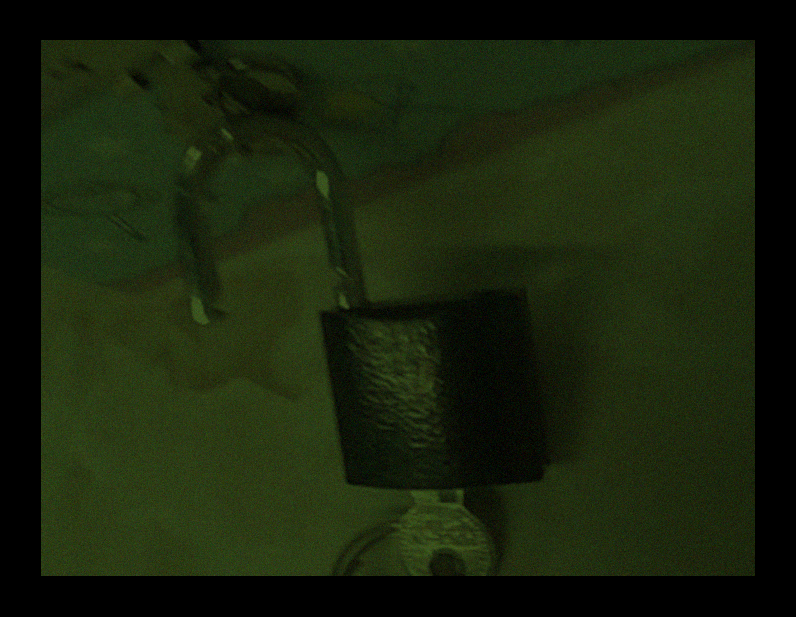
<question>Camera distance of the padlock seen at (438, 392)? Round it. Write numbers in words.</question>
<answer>Thirteen centimetres.</answer>
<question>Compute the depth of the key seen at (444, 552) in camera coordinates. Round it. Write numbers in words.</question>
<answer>Fourteen centimetres.</answer>
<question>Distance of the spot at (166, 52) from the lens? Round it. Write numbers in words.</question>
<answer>Eleven centimetres.</answer>
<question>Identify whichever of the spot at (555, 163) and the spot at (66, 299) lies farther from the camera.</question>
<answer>The spot at (66, 299).</answer>
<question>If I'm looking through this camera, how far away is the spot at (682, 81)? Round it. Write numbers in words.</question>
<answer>Thirteen centimetres.</answer>
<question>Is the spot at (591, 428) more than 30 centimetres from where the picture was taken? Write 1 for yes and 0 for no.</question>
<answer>0</answer>
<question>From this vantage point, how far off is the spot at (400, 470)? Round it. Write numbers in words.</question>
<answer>Thirteen centimetres.</answer>
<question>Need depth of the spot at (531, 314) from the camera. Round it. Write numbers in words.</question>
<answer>Fourteen centimetres.</answer>
